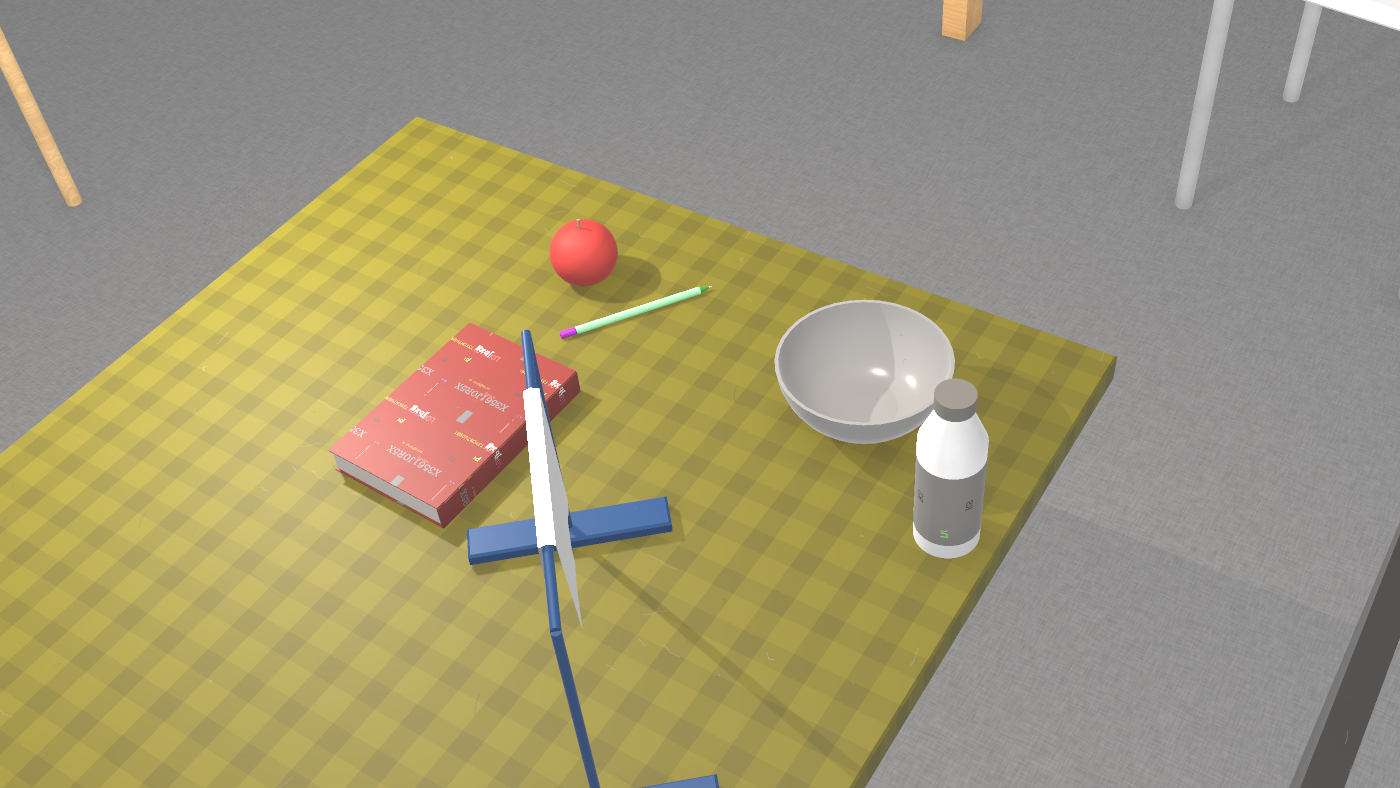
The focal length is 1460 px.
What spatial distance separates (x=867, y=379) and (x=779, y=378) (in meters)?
0.10

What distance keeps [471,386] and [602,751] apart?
366 millimetres

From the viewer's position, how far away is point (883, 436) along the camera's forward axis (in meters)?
1.15

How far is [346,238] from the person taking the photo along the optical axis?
56.73 inches

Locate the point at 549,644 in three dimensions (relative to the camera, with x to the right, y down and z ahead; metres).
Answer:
(-0.112, 0.186, 1.083)

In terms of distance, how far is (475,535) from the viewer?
45.13 inches

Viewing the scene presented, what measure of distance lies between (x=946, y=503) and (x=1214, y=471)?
111.0cm

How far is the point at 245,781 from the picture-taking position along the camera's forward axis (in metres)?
1.02

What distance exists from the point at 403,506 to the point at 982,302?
1.34 metres

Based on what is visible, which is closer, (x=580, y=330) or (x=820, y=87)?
(x=580, y=330)

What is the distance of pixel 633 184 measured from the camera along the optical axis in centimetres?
259.6

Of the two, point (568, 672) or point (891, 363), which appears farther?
point (891, 363)

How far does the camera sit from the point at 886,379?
1241 millimetres

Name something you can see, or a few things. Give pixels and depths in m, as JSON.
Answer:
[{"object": "bowl", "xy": [863, 369], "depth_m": 1.249}, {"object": "bottle", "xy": [950, 473], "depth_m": 1.041}]

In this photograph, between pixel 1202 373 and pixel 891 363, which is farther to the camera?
pixel 1202 373

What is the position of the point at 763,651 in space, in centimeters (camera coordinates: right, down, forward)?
(4.6, 18.8, 106.4)

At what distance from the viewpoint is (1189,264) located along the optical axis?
233.8 centimetres

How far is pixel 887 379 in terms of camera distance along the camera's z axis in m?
1.24
